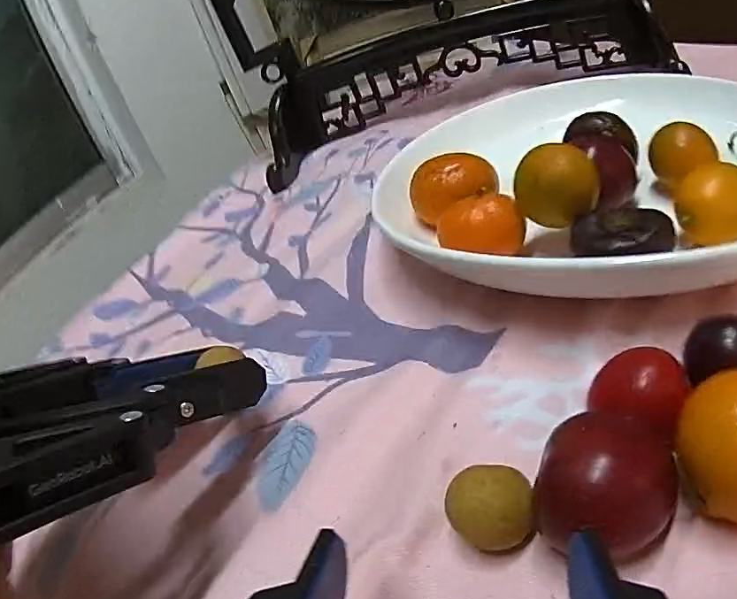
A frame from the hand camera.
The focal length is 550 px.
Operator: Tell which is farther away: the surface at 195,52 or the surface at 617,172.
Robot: surface at 195,52
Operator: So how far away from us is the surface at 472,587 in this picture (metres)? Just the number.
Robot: 0.131
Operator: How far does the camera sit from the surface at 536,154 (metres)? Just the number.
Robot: 0.212
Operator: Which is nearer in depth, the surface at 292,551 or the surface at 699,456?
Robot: surface at 699,456
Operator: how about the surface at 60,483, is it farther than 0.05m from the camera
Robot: yes
